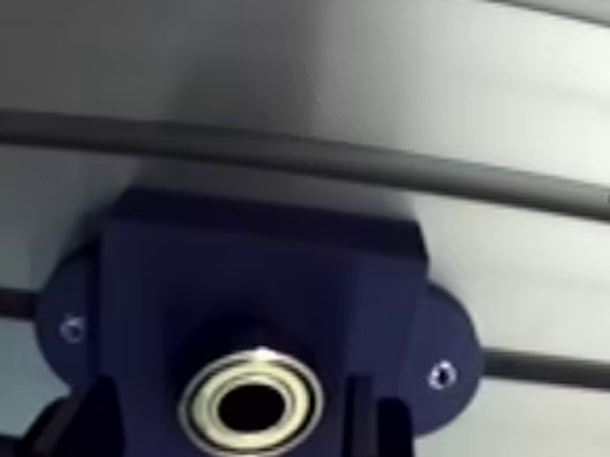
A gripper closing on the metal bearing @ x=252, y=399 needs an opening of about 34 millimeters.
